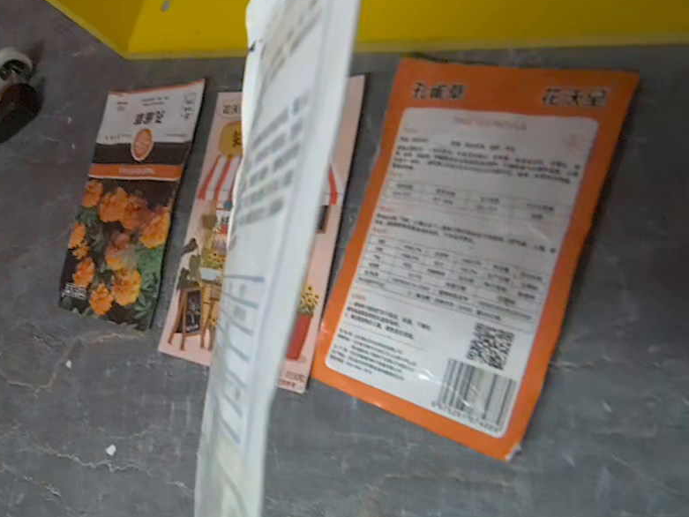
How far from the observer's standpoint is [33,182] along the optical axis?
1.637ft

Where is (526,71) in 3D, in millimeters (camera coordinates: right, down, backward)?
(84, -85, -322)

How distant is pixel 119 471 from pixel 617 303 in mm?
298

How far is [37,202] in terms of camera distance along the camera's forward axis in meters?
0.489

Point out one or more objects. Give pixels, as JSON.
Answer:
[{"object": "bag", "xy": [278, 213]}]

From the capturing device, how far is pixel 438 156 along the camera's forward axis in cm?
32.9

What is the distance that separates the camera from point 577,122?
30.3cm

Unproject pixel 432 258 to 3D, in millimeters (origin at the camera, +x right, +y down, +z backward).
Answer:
(40, 0, -317)

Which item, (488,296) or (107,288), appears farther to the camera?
(107,288)

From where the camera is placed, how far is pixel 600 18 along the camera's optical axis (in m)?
0.306

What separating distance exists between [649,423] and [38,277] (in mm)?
425

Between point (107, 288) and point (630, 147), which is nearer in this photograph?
point (630, 147)

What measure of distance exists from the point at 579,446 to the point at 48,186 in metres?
0.436

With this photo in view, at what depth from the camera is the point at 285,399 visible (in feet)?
1.097

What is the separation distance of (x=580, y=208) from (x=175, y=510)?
26.5 cm

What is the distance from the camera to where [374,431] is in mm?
309

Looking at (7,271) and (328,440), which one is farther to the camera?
(7,271)

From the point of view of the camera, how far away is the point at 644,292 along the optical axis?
27.7 cm
